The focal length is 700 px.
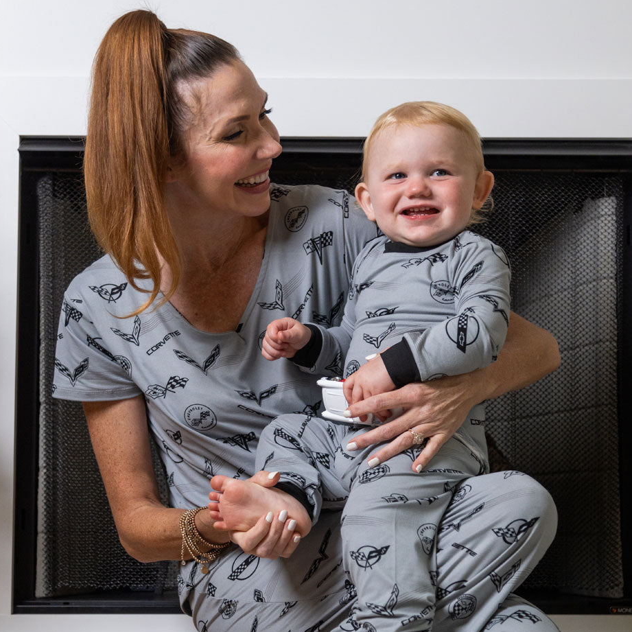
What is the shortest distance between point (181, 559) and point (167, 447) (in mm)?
201

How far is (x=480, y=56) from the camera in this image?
1.44 metres

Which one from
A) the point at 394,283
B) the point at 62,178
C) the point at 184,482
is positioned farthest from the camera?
the point at 62,178

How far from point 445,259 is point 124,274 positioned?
0.56 metres

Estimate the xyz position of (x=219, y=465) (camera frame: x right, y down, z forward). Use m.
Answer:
(-0.17, 0.27, 1.25)

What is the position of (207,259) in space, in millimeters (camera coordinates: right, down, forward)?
(-197, -103, 1272)

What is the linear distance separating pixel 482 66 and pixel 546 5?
17 cm

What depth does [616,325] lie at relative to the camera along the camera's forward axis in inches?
58.7

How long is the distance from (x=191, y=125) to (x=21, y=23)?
59 cm

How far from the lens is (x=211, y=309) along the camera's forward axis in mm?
1250

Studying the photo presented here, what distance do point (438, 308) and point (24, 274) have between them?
3.07ft

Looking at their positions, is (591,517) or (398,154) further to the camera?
(591,517)

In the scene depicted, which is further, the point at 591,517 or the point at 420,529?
the point at 591,517

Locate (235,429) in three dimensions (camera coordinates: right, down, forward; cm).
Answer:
(-14, 20, 122)

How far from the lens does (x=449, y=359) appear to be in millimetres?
940

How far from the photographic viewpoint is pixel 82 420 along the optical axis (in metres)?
1.54

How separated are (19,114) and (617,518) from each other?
1.51 metres

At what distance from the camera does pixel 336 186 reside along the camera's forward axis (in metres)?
1.53

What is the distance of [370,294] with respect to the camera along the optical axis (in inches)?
43.9

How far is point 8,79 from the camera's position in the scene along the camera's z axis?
144 cm

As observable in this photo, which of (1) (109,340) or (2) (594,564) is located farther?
(2) (594,564)

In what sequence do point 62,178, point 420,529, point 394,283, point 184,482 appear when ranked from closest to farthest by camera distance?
point 420,529 < point 394,283 < point 184,482 < point 62,178

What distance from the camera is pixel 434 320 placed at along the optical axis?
1050 mm
